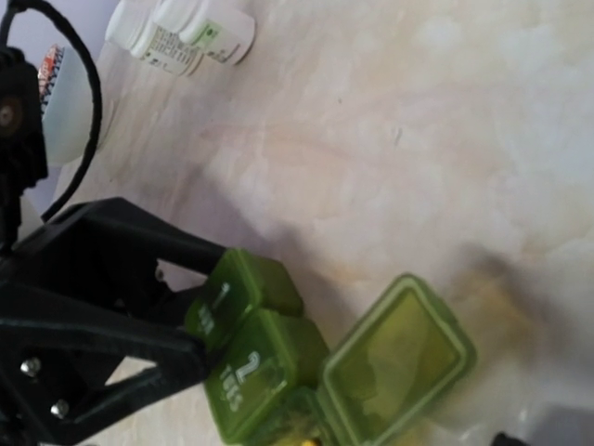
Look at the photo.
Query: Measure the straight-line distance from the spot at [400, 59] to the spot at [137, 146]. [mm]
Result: Roughly 248 mm.
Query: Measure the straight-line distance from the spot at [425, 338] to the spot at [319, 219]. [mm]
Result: Roughly 75 mm.
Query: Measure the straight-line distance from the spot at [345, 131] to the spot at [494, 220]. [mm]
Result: Roughly 70 mm.
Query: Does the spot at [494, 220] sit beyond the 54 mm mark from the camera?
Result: yep
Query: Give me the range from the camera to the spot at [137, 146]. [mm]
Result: About 350 mm.
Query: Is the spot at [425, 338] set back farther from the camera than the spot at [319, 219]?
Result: nope
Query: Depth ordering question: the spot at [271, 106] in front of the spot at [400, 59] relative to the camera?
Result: nope
